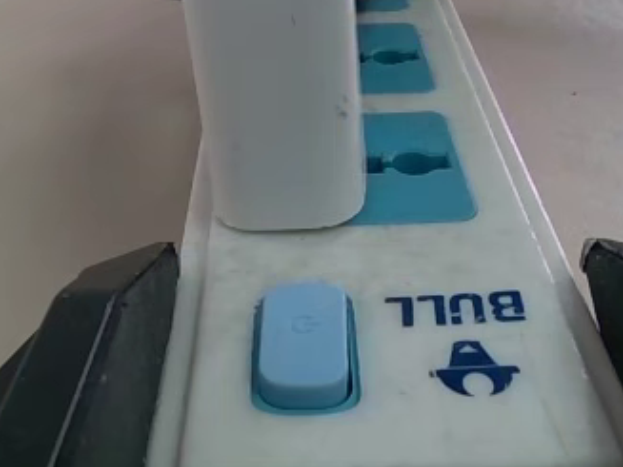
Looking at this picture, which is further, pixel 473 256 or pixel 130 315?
pixel 473 256

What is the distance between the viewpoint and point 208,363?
95 mm

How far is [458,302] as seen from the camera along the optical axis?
103 mm

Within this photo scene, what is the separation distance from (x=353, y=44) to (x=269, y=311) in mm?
38

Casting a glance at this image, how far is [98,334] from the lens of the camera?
76mm

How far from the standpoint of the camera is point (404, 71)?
0.163 meters

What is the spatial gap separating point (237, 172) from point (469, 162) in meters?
0.044

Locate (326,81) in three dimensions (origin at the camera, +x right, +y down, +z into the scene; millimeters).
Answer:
(2, -21, 103)

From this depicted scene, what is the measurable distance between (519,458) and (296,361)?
0.089ft

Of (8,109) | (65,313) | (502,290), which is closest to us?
(65,313)

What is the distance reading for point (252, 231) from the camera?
0.117 m

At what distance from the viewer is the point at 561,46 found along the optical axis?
0.824 feet

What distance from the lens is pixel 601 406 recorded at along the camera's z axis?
8.7 centimetres

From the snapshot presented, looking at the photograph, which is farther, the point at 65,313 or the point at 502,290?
the point at 502,290

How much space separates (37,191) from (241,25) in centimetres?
10.3

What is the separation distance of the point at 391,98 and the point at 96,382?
0.100m

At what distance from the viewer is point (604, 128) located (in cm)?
21.1

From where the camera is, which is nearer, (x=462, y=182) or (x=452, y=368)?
(x=452, y=368)

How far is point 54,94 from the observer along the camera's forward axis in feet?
0.714

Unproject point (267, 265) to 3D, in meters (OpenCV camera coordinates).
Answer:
(-0.006, 0.005, 0.111)

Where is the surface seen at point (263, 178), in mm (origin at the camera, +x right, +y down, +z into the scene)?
(-7, -8, 112)

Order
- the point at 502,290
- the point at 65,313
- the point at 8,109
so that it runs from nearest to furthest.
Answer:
the point at 65,313 → the point at 502,290 → the point at 8,109

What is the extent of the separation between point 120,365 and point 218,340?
0.022 meters
